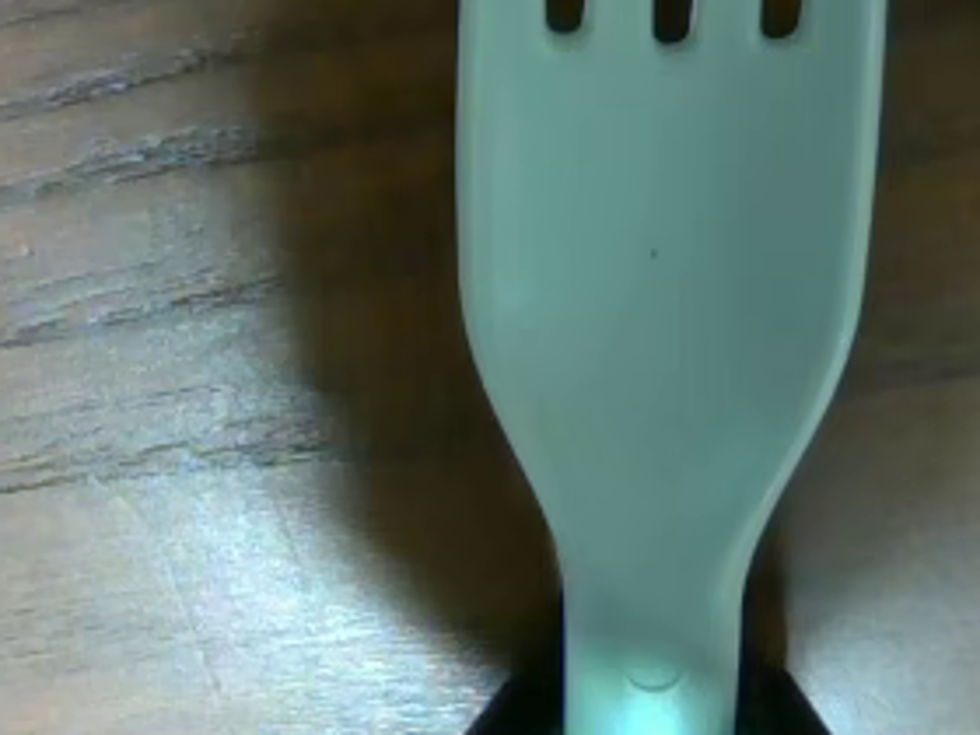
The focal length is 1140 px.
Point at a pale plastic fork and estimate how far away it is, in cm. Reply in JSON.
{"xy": [663, 159], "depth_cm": 7.3}
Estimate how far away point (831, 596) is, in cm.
8.9
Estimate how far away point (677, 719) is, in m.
0.088
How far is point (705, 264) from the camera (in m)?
0.075
